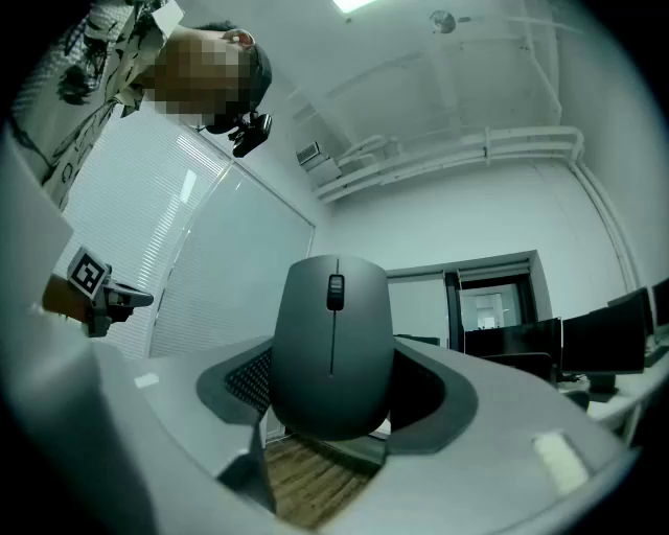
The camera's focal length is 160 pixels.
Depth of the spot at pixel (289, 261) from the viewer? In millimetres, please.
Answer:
1557 millimetres
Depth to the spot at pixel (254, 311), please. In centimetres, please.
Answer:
119.7 centimetres
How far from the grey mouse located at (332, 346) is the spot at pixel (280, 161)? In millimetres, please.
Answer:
1982 millimetres
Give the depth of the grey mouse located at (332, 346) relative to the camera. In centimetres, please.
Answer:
8.2 centimetres
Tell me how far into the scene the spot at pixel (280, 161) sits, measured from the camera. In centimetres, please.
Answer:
154.3 centimetres
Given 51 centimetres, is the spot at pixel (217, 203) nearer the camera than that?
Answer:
nope
